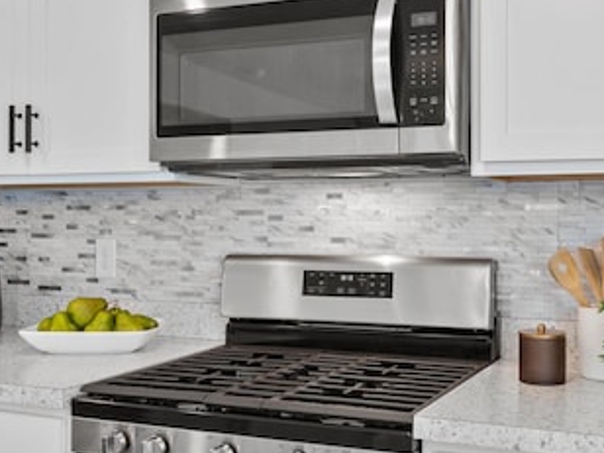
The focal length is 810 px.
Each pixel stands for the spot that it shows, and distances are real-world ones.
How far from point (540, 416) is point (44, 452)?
107 cm

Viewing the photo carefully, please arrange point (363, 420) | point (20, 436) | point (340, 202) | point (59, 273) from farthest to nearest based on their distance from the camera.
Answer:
point (59, 273), point (340, 202), point (20, 436), point (363, 420)

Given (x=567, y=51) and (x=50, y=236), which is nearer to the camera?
(x=567, y=51)

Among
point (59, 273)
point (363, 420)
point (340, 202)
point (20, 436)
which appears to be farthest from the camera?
point (59, 273)

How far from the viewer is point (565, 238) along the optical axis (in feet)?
6.33

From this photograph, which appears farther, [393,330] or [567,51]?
[393,330]

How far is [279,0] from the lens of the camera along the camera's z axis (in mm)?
1875

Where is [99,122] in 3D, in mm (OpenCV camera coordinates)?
(-524, -274, 2178)

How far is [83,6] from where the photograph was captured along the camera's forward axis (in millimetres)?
2190

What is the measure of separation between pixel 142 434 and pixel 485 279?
0.87 metres

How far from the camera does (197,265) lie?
2.45 metres

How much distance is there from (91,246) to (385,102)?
1.28 m

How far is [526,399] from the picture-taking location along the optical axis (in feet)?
5.14

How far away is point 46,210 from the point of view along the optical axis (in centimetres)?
274

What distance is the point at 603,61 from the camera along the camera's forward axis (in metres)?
1.57

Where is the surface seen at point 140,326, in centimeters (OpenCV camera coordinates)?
(-43, 27, 229)

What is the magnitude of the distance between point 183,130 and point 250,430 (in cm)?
78

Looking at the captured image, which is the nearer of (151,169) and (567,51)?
(567,51)

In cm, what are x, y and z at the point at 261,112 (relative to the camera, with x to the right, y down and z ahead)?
(-9, -27, 191)

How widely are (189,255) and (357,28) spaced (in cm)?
98

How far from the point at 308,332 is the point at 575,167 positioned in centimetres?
90

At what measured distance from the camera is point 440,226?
6.83ft

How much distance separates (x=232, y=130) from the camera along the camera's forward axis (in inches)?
76.5
